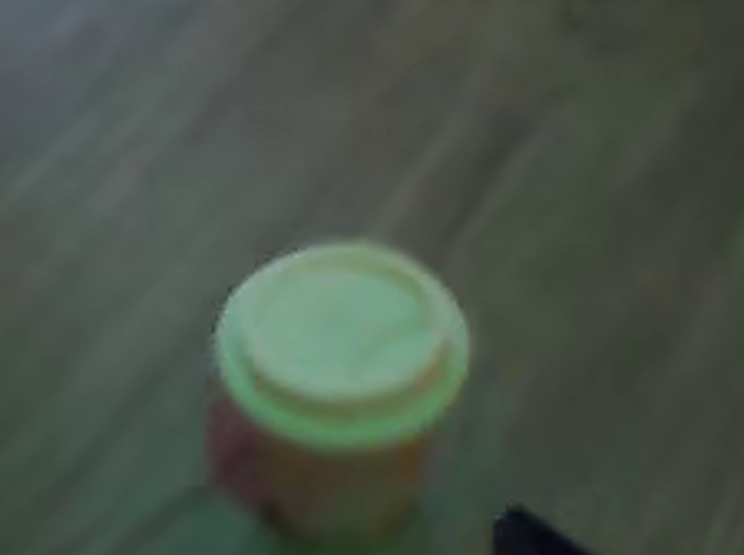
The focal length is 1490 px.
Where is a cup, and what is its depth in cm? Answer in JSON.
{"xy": [342, 345], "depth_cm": 21.7}
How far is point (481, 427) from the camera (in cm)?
25.1
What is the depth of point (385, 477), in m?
0.221
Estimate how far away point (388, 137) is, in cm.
30.2
